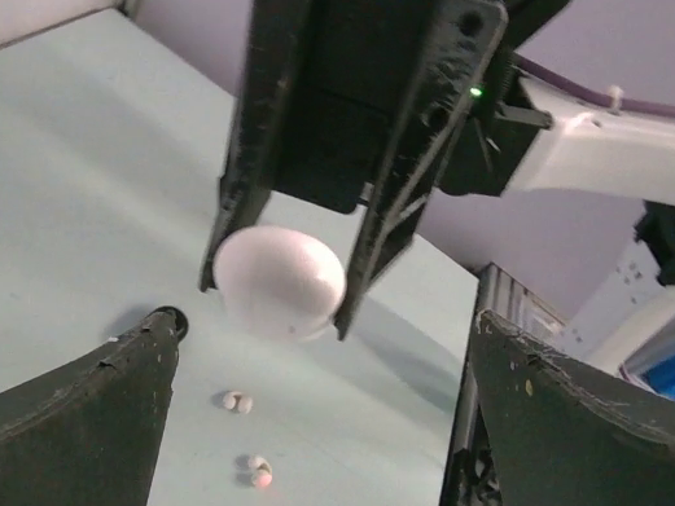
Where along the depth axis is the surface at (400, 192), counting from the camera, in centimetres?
18.8 centimetres

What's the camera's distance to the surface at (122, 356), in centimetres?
10.9 centimetres

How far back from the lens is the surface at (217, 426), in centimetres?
51.7 centimetres

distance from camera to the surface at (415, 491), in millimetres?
592 millimetres

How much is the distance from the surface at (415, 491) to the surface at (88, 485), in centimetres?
55.6 centimetres

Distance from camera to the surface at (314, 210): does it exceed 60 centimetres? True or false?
true

